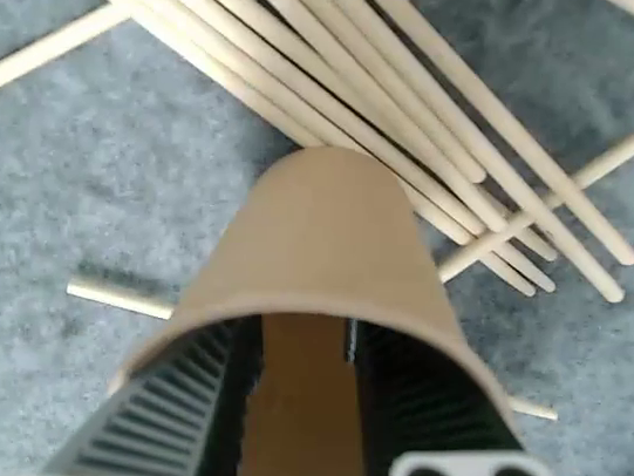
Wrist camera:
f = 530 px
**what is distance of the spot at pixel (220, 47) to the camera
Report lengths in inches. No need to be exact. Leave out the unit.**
6

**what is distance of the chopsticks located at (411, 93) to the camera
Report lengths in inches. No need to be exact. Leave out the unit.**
6

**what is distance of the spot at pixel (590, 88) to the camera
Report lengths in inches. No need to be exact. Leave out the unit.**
6

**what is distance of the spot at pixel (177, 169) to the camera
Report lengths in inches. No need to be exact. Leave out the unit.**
6

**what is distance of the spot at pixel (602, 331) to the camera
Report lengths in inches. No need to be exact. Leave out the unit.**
8

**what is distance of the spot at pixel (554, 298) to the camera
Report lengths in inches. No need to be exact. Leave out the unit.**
8

